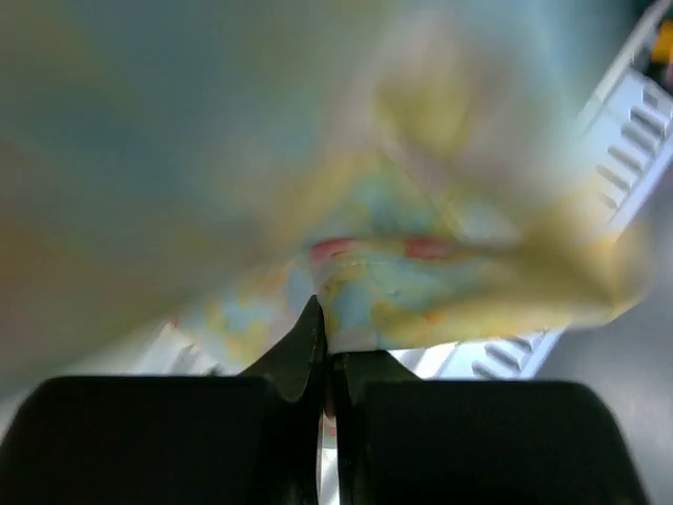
In three-dimensional space, how far apart are the spot at pixel (38, 66) and the spot at pixel (544, 105)? No need to be exact. Reply in plain English. Answer: It comes to 246 mm.
How far away does the spot at pixel (635, 176) sit from the point where this was shot? No need to be exact. Reply in plain English. Answer: It's 193 mm away.
How far away from the viewer does the spot at pixel (550, 93) sit? No need to be exact. Reply in plain English. Answer: Maybe 189 mm.
